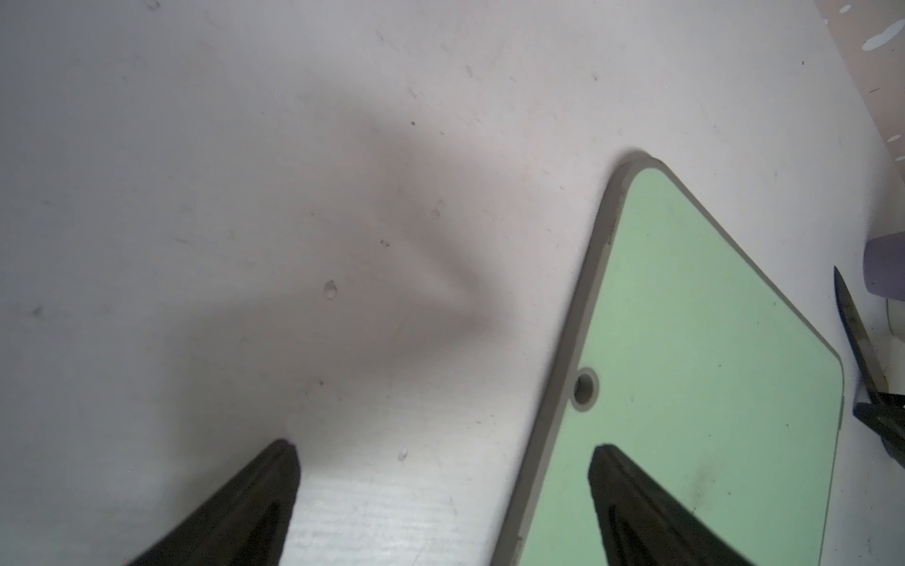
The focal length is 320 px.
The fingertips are 2.0 centimeters off the work surface.
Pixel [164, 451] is 0.0 centimeters above the work surface.
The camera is 10.6 centimeters above the work surface.
